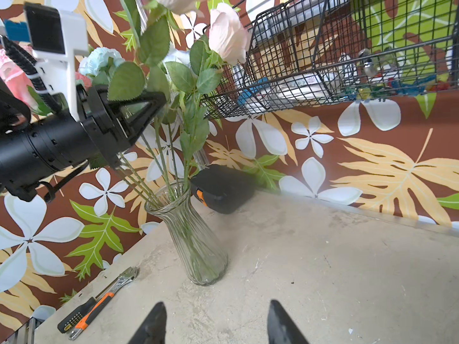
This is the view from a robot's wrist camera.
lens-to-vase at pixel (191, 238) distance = 0.434 meters
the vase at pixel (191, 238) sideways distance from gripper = left: 0.050 meters
